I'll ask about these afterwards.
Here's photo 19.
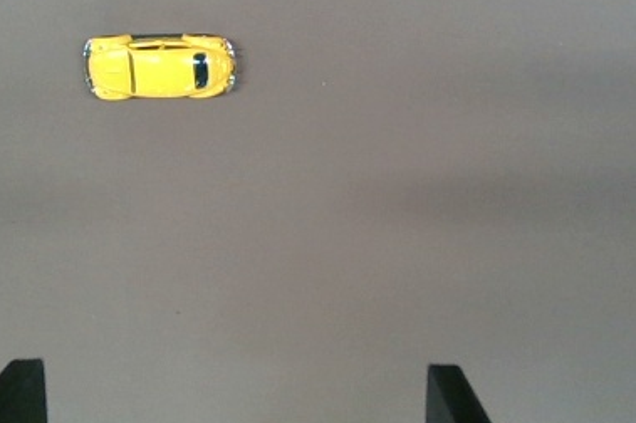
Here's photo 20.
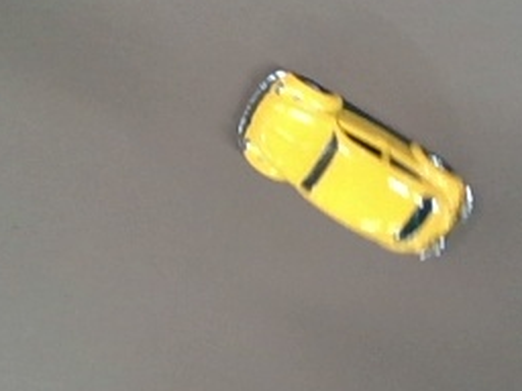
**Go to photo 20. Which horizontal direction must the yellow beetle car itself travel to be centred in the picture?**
left

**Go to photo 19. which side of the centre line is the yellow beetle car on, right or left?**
left

